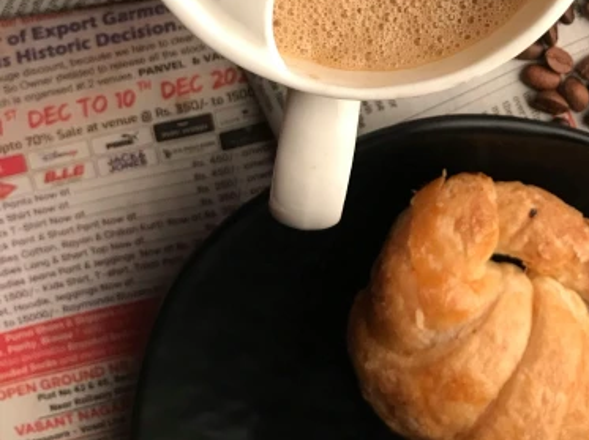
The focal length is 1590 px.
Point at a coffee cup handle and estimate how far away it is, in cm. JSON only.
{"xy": [313, 161], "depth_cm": 29.7}
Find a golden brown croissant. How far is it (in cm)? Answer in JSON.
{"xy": [513, 341], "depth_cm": 33.4}
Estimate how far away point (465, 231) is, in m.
0.334
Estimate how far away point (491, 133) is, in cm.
35.2
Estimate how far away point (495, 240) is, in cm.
33.7
